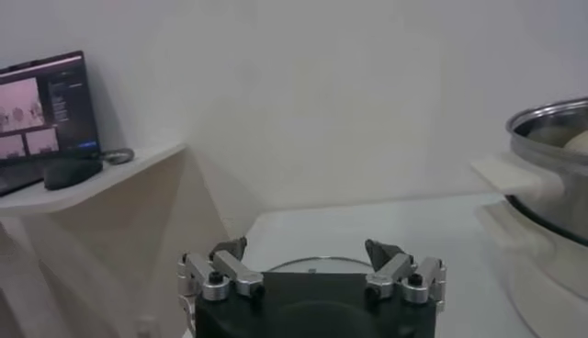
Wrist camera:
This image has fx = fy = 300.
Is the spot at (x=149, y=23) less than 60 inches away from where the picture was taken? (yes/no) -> Yes.
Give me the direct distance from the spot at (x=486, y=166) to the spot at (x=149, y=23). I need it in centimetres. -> Just about 73.7 centimetres.
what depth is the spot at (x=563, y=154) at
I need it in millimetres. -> Somewhere near 235 millimetres.
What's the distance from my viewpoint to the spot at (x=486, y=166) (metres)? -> I'd estimate 0.299 metres.
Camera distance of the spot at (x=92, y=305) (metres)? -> Approximately 1.067 metres.
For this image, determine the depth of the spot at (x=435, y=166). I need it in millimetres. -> It's about 642 millimetres away.
